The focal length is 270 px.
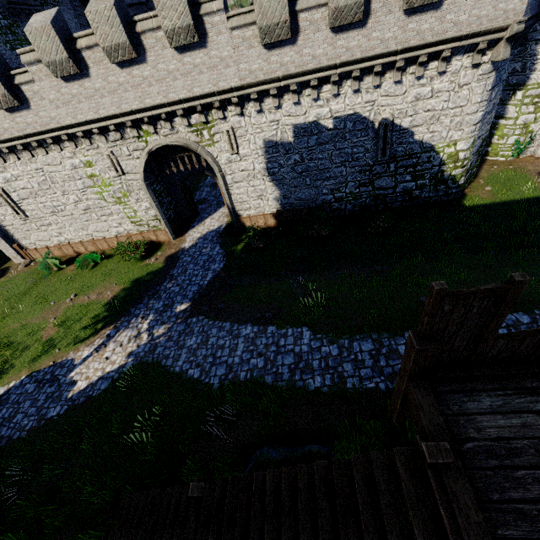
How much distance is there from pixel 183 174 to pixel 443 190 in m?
17.3

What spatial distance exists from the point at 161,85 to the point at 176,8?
10.3 feet

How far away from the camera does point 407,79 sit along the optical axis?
13.3m

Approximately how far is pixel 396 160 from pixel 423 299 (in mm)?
9764

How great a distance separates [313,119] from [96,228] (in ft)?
54.8

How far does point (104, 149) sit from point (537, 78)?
26404 millimetres

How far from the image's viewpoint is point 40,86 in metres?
13.5

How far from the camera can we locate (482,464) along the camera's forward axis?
388 centimetres

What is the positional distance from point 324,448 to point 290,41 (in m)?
15.6

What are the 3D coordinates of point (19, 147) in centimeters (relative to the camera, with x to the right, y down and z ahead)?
(-1456, -715, 1572)

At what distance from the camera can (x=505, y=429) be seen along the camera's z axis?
4129mm

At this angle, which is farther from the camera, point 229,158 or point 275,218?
point 275,218

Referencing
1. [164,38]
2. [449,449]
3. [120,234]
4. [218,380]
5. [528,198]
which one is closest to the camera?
[449,449]

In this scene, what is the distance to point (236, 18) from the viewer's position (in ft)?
38.2

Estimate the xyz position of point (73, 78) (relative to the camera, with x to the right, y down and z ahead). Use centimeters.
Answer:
(-960, -940, 1322)

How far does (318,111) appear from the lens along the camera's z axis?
14.3 metres

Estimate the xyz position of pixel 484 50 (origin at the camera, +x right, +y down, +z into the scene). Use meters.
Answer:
(9.88, -10.11, 12.42)

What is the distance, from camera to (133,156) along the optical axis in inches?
637

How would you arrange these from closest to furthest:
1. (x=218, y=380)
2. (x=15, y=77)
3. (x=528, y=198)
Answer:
(x=218, y=380)
(x=15, y=77)
(x=528, y=198)

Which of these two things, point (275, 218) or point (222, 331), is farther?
point (275, 218)

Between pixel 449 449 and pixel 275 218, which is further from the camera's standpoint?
pixel 275 218

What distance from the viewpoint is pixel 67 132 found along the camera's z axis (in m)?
15.0

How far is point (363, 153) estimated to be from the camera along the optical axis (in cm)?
1564
